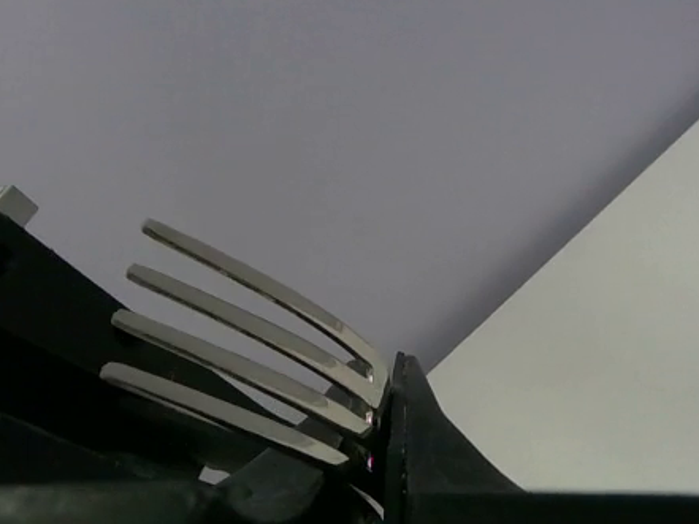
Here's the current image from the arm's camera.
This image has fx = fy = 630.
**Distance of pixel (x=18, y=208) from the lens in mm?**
About 169 mm

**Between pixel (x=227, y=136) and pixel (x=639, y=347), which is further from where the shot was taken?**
Pixel (x=227, y=136)

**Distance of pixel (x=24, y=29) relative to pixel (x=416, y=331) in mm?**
About 467 mm

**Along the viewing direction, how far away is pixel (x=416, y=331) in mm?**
About 717 mm

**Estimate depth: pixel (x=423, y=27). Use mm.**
About 588 mm

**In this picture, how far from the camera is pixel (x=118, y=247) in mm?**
About 616 mm

